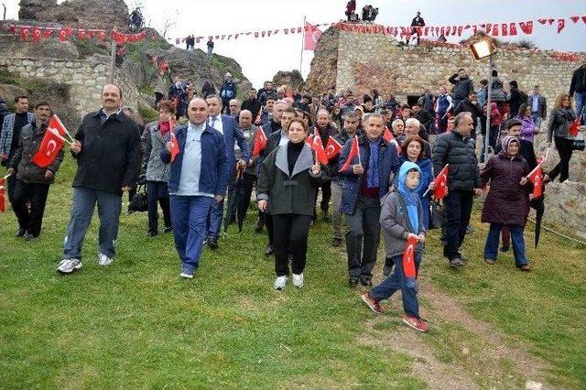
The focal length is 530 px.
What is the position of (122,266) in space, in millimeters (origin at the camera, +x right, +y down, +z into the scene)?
(-1957, 824, 6039)

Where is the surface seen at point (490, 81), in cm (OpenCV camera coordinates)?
(405, -234, 1081)

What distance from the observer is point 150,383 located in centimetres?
367

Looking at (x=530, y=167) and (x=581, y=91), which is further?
(x=581, y=91)

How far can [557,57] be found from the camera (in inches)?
1022

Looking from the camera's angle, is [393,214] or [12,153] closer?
[393,214]

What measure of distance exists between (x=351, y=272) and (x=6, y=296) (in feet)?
11.7

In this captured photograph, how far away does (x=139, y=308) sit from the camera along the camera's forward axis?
193 inches

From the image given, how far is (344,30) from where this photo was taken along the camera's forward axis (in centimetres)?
2647

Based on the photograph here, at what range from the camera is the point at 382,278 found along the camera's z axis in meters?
6.82

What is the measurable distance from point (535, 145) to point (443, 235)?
5718mm

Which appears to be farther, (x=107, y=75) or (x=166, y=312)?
(x=107, y=75)

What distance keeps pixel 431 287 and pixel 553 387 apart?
7.87 ft

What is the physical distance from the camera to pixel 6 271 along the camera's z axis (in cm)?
567

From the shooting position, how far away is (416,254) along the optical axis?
17.0 feet

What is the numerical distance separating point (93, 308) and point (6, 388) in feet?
4.42

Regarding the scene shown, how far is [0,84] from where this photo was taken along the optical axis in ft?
47.0

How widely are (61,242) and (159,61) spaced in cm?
2470

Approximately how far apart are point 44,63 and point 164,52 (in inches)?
658

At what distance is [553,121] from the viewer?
9852 millimetres

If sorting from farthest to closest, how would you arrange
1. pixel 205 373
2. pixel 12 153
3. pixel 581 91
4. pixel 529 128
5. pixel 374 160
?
pixel 581 91, pixel 529 128, pixel 12 153, pixel 374 160, pixel 205 373

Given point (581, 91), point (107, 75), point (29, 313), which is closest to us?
point (29, 313)

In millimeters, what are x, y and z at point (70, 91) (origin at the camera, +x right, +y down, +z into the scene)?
(-6519, -3051, 15469)
